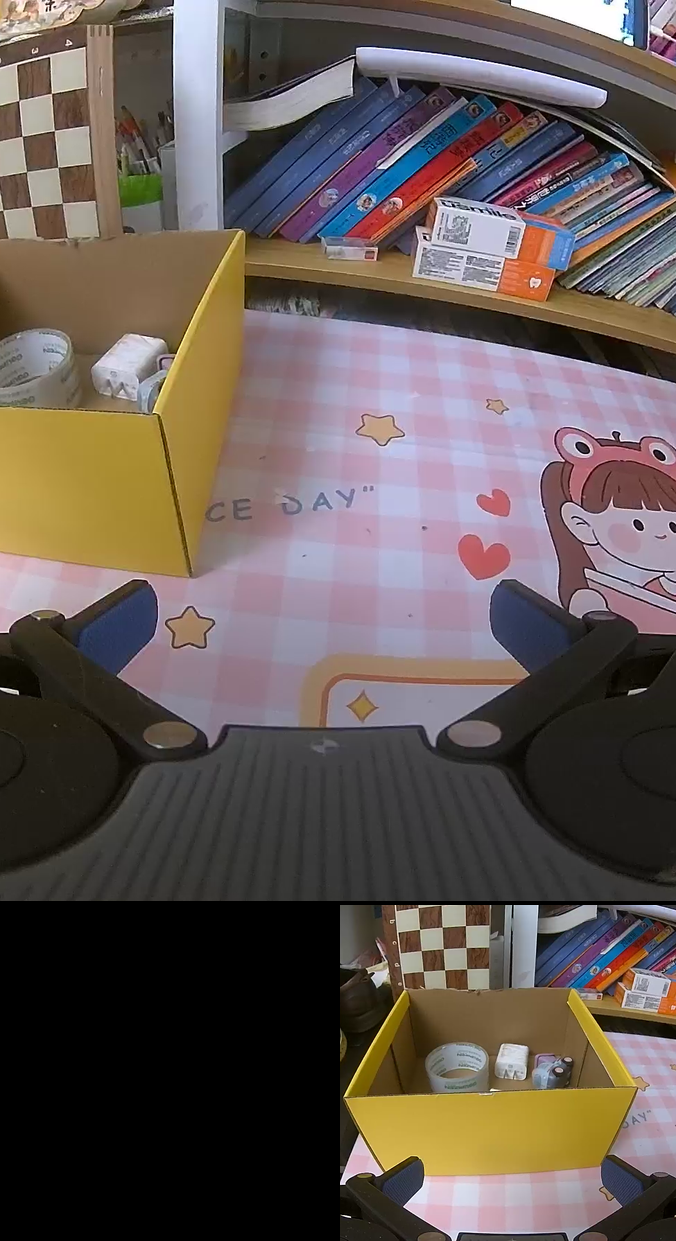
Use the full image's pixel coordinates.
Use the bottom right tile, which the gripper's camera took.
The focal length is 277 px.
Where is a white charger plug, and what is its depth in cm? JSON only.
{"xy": [511, 1062], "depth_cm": 37.4}
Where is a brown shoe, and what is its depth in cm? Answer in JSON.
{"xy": [355, 999], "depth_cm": 35.0}
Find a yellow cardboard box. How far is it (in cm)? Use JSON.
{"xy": [491, 1132], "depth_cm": 22.8}
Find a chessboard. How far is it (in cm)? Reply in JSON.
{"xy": [441, 934], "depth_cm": 31.0}
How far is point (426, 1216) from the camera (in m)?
0.241
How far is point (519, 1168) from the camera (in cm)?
27.1
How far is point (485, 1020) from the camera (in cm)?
38.5
